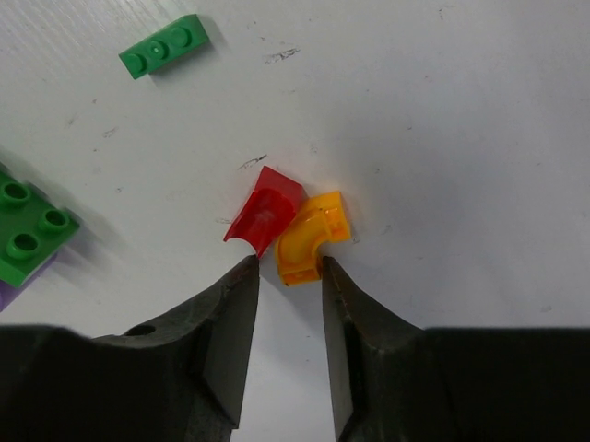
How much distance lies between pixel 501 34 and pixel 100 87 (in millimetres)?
123

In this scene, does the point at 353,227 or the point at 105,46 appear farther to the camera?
the point at 353,227

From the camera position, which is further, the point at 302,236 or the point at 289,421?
the point at 289,421

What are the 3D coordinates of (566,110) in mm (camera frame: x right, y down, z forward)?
(80, -33, 108)

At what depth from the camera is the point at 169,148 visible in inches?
5.01

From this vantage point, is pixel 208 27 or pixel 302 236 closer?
pixel 208 27

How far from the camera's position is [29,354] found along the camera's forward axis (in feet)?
0.106

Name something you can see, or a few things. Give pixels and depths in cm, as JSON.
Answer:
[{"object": "green four-stud brick", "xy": [28, 230], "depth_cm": 13.1}, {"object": "orange curved lego", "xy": [313, 235], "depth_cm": 13.3}, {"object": "red curved lego", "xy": [265, 214], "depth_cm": 12.8}, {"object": "green three-stud plate", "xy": [164, 46], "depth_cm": 10.0}]

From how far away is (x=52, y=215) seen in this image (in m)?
0.140

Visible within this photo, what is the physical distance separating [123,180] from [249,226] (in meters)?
0.052

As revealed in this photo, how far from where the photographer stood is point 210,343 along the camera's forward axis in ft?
0.240

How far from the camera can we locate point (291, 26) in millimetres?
103

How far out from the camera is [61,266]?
16.4cm

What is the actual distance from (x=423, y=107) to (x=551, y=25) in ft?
0.125

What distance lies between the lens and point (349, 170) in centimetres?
12.6

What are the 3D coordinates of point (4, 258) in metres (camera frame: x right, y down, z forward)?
(-0.101, 0.013, 0.121)

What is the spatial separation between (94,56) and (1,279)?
8.7 centimetres

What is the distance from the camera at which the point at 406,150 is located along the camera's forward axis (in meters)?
0.120
